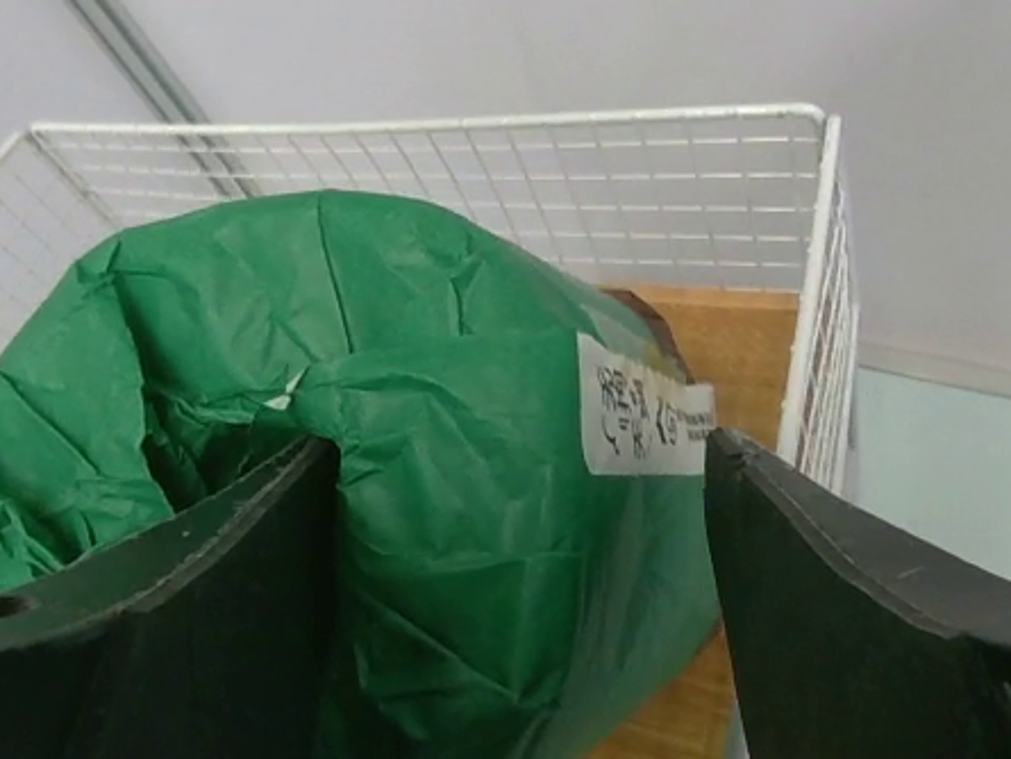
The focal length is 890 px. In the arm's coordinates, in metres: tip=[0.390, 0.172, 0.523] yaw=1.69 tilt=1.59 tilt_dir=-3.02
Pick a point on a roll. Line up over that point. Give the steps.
Roll: pixel (410, 473)
Spot straight below the gripper: (525, 442)
Offset right in the image ≈ -0.010 m
Offset up in the image ≈ -0.017 m
Image right, in the arm's axes = (cos(yaw), sin(yaw)) = (cos(1.69), sin(1.69)) = (-0.119, 0.993)
Image up, in the arm's axes = (-sin(yaw), cos(yaw)) = (-0.993, -0.119)
Move = offset right × image right + offset up × image up = -0.010 × (-0.119, 0.993) + (-0.017) × (-0.993, -0.119) = (0.018, -0.008) m
Goal = tip + move = (0.390, 0.172) + (0.018, -0.008) = (0.408, 0.164) m
Distance to move = √(0.018² + (-0.008)²) = 0.01970 m
Lined up before the move (within 0.02 m)? 0.01970 < 0.02, so yes
